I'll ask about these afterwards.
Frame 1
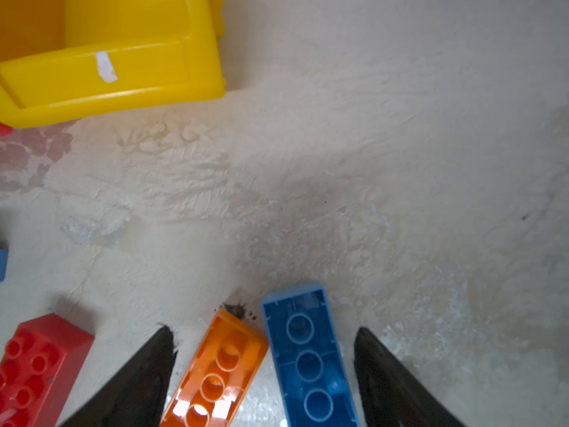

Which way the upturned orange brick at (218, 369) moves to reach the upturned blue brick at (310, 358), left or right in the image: right.
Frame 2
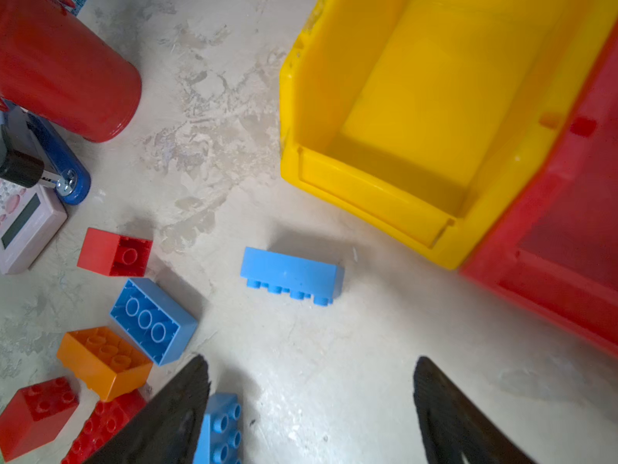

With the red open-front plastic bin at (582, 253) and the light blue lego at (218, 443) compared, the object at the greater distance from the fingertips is the red open-front plastic bin.
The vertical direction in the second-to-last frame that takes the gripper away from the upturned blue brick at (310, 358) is up.
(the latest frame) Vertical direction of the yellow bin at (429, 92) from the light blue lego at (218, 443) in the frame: up
